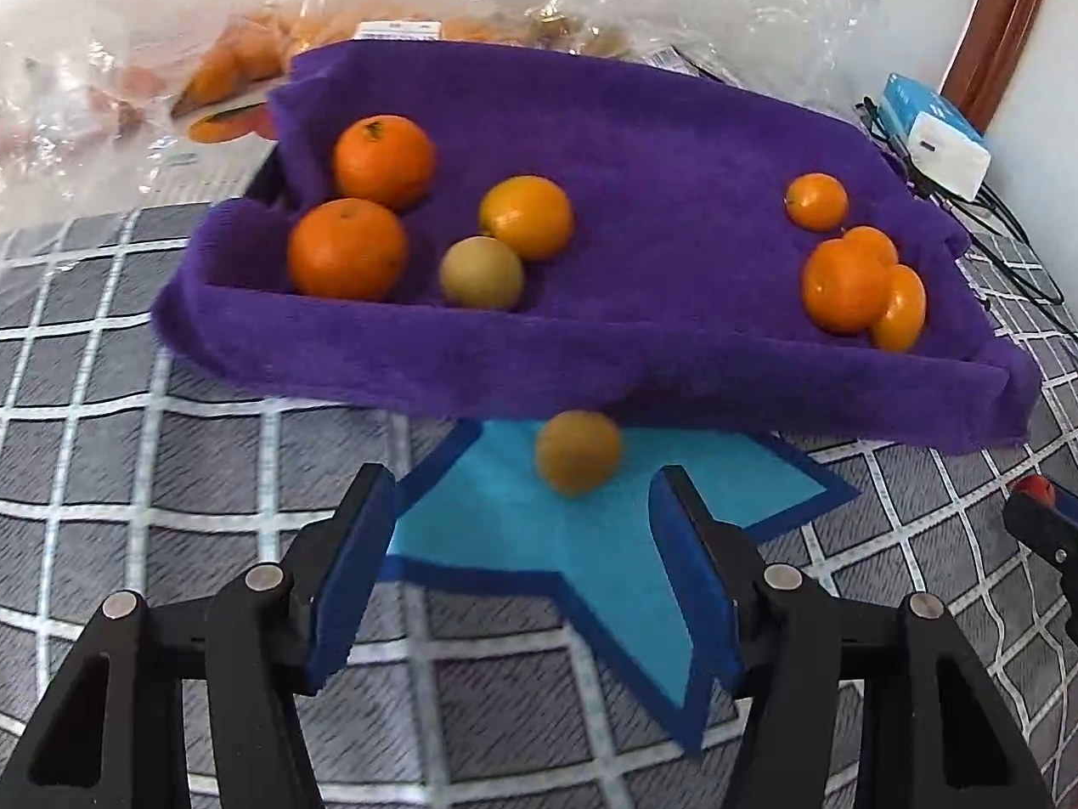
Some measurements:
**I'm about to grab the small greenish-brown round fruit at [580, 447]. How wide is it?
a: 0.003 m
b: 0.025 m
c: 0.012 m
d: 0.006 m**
b: 0.025 m

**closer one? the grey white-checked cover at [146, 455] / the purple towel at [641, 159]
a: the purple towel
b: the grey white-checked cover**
b: the grey white-checked cover

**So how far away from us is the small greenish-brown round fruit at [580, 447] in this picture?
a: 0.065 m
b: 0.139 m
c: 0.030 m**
b: 0.139 m

